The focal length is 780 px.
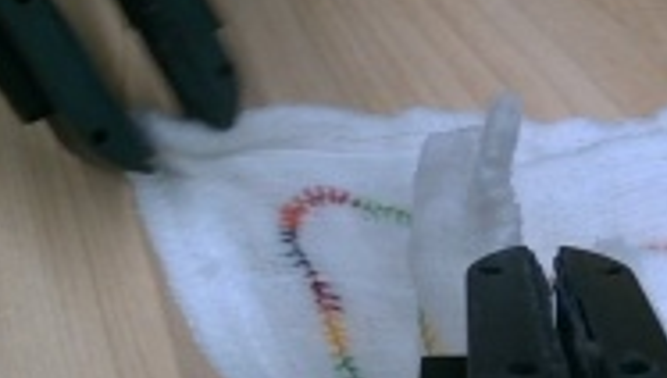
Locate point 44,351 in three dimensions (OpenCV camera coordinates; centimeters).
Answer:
(-5.4, 3.2, 15.9)

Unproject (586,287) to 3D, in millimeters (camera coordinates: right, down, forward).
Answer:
(30, 12, 89)

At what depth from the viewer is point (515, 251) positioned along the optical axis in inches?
4.04

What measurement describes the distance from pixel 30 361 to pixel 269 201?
5.6 centimetres

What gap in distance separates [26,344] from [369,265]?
0.221 feet

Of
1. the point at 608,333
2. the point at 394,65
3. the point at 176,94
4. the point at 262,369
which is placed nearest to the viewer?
the point at 608,333

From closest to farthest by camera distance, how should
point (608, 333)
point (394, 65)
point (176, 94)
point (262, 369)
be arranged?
1. point (608, 333)
2. point (262, 369)
3. point (176, 94)
4. point (394, 65)

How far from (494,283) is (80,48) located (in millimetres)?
101

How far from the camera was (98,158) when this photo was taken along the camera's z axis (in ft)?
0.535

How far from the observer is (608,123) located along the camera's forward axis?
18.9 cm

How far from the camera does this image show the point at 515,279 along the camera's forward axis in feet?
0.302

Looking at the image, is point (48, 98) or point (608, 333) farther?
point (48, 98)

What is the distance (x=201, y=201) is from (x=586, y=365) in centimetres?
11.5

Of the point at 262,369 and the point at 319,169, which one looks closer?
the point at 262,369

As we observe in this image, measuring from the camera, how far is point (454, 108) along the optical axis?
194 millimetres

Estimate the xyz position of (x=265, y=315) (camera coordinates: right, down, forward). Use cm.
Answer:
(-1.3, 2.6, 16.1)

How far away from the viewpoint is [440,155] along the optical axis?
0.151 meters

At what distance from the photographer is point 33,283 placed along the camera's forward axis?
0.549 feet

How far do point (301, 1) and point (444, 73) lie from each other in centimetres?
4.3

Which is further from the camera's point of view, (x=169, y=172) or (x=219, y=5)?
(x=219, y=5)

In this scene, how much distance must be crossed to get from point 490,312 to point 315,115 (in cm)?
11.2

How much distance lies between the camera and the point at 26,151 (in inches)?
7.35

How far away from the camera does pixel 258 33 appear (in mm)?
208
